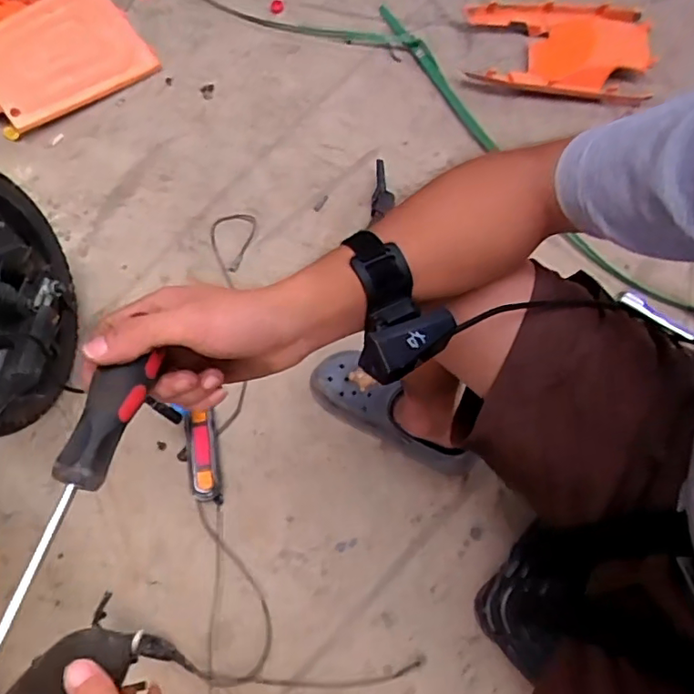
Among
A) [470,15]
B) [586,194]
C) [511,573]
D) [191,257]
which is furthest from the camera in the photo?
[470,15]

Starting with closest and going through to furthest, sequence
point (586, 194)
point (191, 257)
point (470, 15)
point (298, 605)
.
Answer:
point (586, 194) → point (298, 605) → point (191, 257) → point (470, 15)

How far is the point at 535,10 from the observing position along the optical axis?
125.0 cm

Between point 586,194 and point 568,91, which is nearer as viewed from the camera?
point 586,194

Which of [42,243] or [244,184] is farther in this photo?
[244,184]

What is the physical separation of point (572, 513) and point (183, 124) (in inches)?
44.59

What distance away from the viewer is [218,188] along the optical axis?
113.6 centimetres

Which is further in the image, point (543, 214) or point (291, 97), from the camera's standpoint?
point (291, 97)

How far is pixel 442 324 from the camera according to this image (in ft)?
1.30

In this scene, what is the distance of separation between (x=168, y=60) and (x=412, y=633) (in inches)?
52.42

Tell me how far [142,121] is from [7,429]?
77.3cm

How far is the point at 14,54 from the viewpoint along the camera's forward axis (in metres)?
1.22

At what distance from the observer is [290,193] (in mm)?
1137

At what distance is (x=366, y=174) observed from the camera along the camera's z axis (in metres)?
1.14

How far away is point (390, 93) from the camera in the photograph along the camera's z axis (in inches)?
49.11

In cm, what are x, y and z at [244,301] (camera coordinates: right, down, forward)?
(-6.3, -2.8, 34.4)

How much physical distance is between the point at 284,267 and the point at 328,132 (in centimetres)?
34.7

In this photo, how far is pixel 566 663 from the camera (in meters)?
0.47

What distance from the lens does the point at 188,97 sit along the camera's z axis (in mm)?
1295

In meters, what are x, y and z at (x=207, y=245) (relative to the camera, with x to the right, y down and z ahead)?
(-0.274, -0.199, 1.092)

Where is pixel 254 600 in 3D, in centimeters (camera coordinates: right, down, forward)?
(-12.8, 35.1, 77.6)

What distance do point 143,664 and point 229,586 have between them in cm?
13.9

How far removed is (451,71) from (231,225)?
2.280 ft
